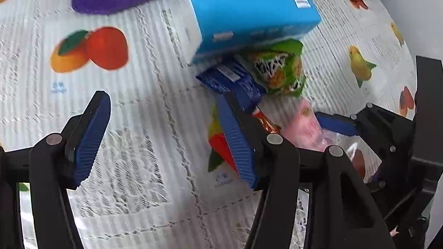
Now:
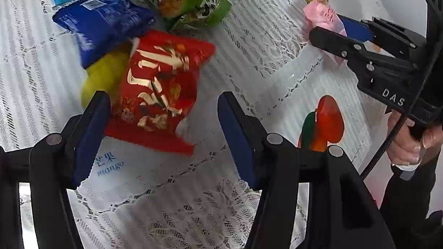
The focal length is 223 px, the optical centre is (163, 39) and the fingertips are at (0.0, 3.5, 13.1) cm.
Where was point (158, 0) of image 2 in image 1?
[269, 76]
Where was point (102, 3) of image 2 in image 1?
[238, 76]
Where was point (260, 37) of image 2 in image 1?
[321, 104]
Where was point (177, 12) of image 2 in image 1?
[279, 85]
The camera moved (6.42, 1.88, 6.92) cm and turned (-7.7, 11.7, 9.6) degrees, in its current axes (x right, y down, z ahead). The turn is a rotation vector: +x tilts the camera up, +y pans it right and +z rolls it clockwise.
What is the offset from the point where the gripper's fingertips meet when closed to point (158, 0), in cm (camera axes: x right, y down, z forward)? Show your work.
Same point in image 1: (269, 76)
Lens distortion: too large to triangulate
Depth ≈ 14.1 cm
Right of the camera = (x − centre x) × depth / focal length = (158 − 163) × 14.1 / 223 = -0.3 cm
Down from the camera = (y − centre y) × depth / focal length = (0 − 39) × 14.1 / 223 = -2.5 cm
Offset = (right, down, depth) − fingertips = (-0.3, -2.5, 14.1) − (0.0, 3.5, 13.1) = (-0.3, -6.0, 1.0) cm
Between the fingers? no
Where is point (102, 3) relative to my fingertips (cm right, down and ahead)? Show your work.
Same point in image 1: (238, 76)
Lens distortion: small
Without the rotation = (238, 76) rotated by (7.7, -11.7, -9.6) degrees = (192, 36)
Disparity in x = 192 − 102 = 90 px
Pixels from centre = 192 − 163 = 29 px
Depth = (focal length × move right − pixels from centre × move ahead) / disparity = (223 × 6.42 − 29 × 6.92) / 90 = (1431.66 − 200.68) / 90 = 1230.98 / 90 = 13.7 cm
Right of the camera ≈ -3.9 cm
Down from the camera ≈ -2.3 cm
Offset = (right, down, depth) − fingertips = (-3.9, -2.3, 13.7) − (0.0, 3.5, 13.1) = (-3.9, -5.8, 0.6) cm
Between the fingers? no
